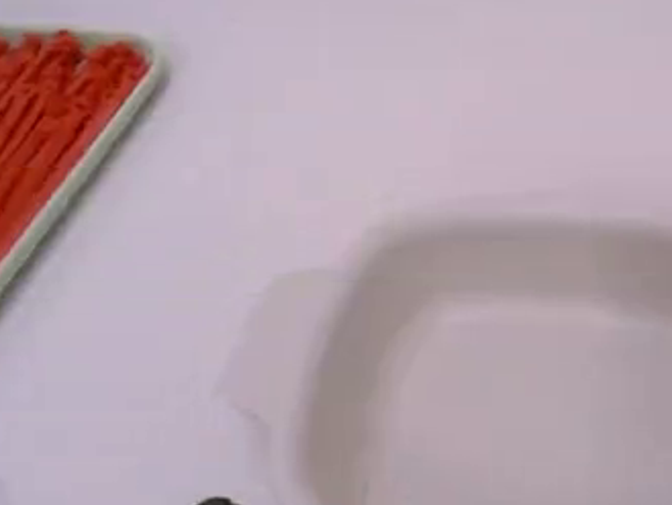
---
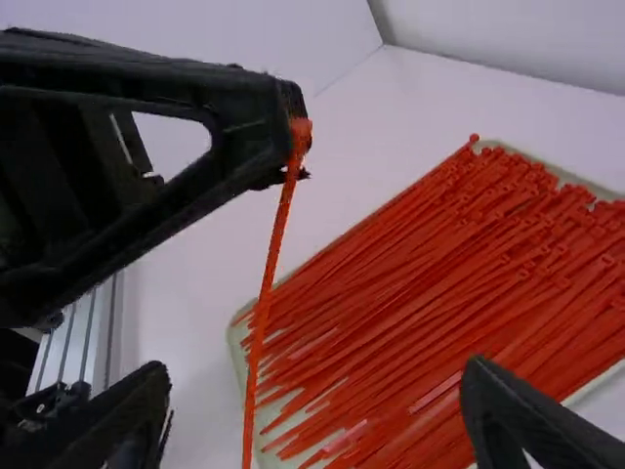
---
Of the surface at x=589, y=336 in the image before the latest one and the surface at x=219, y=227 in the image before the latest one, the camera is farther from the surface at x=219, y=227 in the image before the latest one.
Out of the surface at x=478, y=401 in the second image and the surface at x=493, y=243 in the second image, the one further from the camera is the surface at x=493, y=243 in the second image.
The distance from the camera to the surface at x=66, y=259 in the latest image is 8.1 centimeters.
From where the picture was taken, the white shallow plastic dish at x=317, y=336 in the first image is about 27.3 centimeters away.
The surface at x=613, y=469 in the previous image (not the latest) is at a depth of 25.9 centimeters.
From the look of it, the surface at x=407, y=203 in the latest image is 42.7 centimeters from the camera.
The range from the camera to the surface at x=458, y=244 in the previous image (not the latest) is 30.1 centimeters.
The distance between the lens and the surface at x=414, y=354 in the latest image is 31.6 centimeters.
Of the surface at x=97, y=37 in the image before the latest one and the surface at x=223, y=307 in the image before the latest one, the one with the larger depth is the surface at x=97, y=37 in the image before the latest one.
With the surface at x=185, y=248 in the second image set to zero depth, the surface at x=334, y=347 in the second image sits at -26.4 centimeters.
